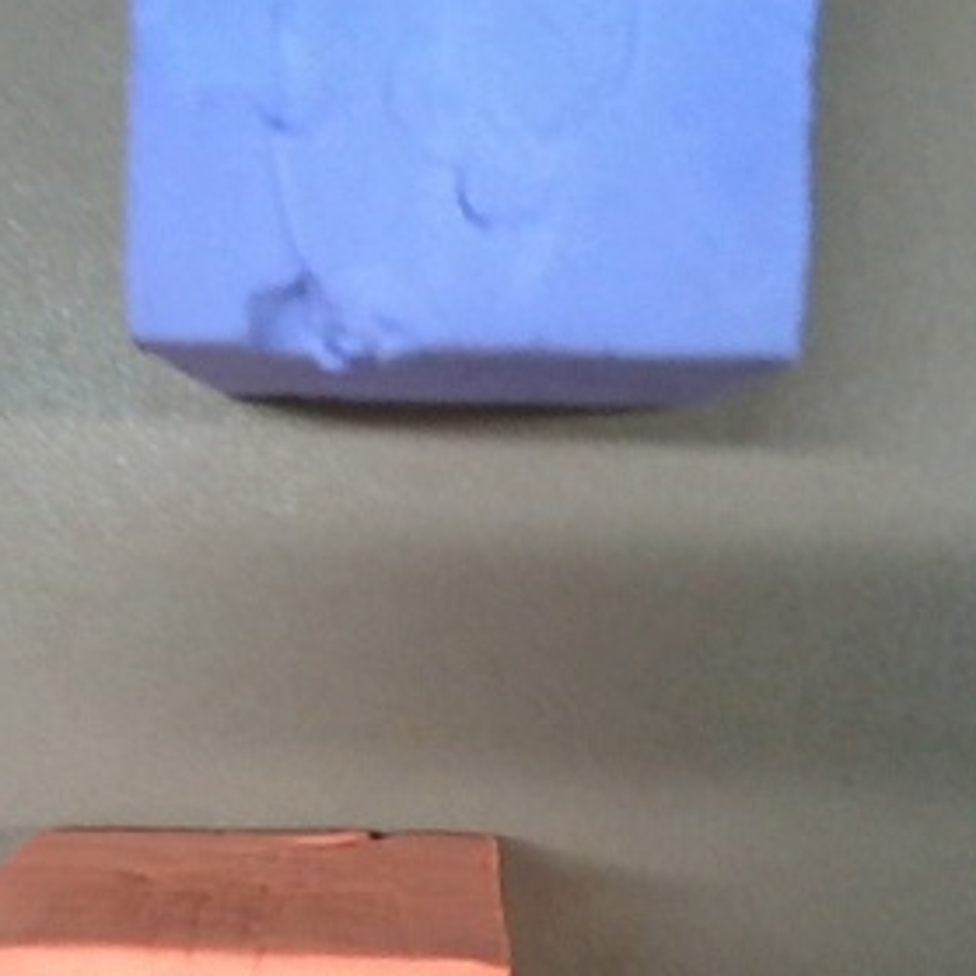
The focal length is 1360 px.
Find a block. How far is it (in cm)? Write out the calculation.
Location: (474, 78)
Edges: (132, 92), (811, 105)
Size in pixels = √((811 − 132)² + (105 − 92)²) = 679 px
Real size ≈ 6.0 cm
Depth = focal length × real size ÷ size in pixels = 1360 × 6.0 ÷ 679 = 12.0 cm
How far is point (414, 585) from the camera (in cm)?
18.4
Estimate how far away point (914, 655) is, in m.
0.18
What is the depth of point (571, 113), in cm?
12.0
